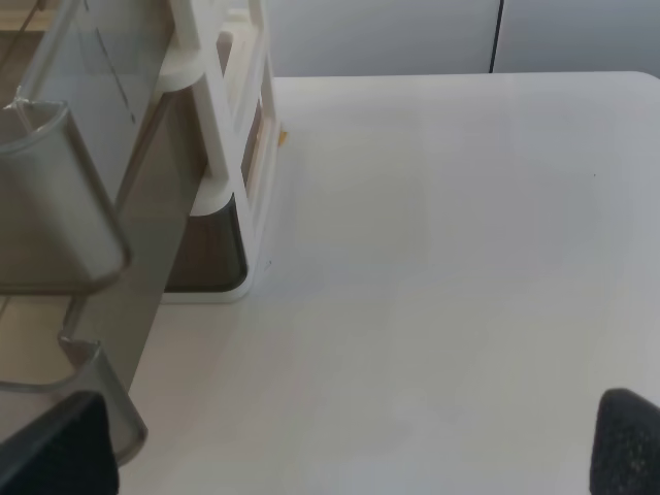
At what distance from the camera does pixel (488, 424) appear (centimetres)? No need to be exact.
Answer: Approx. 39 centimetres
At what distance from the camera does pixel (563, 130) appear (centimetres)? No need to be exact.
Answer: Approx. 58 centimetres
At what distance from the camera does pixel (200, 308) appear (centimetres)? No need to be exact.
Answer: Approx. 46 centimetres
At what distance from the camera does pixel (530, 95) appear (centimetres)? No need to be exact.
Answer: Approx. 62 centimetres
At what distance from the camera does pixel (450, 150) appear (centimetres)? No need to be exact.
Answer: Approx. 56 centimetres
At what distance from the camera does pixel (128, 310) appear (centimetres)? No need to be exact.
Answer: Approx. 31 centimetres
